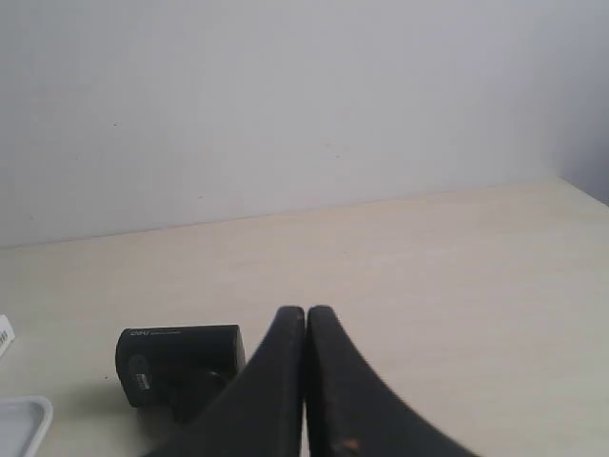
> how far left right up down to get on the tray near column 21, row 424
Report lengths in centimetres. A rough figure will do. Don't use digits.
Left twenty-three centimetres, down twenty-two centimetres.
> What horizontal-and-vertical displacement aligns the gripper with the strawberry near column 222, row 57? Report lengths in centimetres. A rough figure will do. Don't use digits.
No strawberry visible.
